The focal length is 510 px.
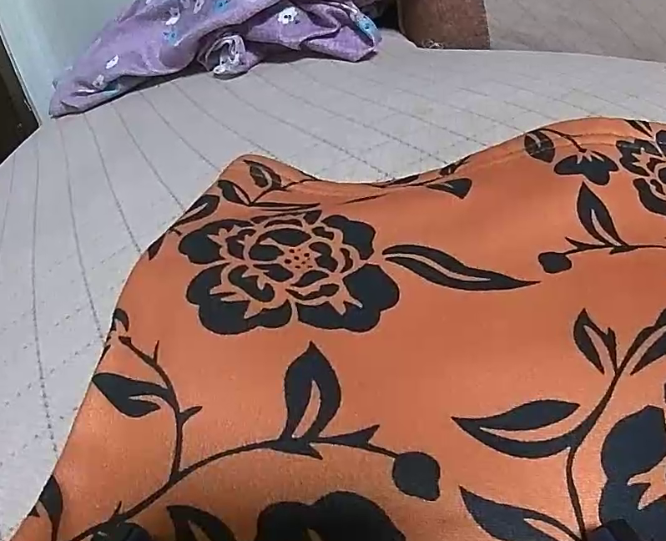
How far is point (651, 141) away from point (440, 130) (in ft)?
0.506

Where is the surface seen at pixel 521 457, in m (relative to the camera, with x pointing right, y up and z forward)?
(0.045, -0.043, 0.109)

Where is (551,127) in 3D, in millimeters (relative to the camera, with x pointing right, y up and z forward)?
(100, 72, 221)

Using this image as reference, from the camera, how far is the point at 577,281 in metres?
0.152

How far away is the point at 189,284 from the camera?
0.166 metres

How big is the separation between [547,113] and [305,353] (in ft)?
0.951

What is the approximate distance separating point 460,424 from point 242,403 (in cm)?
5.7

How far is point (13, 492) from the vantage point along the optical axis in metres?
0.156

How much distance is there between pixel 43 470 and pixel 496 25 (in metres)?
0.604

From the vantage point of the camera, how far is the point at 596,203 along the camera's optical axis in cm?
18.1

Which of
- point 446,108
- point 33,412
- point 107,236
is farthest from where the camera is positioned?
point 446,108

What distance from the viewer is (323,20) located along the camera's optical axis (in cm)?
50.8

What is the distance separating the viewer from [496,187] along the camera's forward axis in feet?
0.647

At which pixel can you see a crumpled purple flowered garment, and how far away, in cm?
[219, 23], 49.8 cm

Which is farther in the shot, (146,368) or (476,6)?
(476,6)

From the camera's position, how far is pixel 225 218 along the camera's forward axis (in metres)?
0.202

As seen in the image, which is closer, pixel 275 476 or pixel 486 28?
pixel 275 476

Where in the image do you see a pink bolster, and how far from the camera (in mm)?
[619, 5], 473 mm

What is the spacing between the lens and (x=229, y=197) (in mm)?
219
